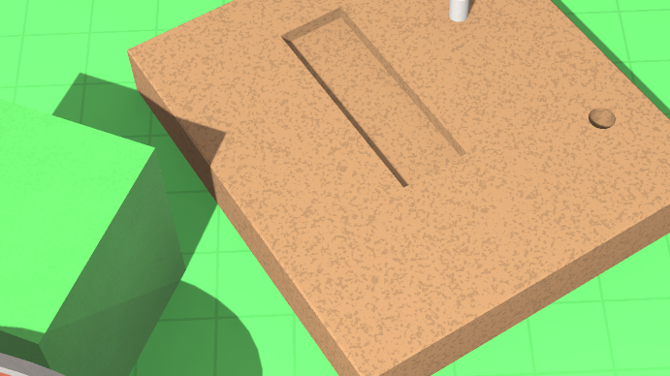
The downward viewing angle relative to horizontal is 55°.
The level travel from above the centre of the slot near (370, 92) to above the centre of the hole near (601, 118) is 5.7 centimeters.
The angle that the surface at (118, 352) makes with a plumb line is 0°.
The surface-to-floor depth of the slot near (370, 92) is 0.4 centimeters.
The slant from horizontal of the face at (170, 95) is 1°.
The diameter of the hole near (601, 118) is 0.7 centimeters.
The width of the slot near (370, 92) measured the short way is 1.8 centimeters.
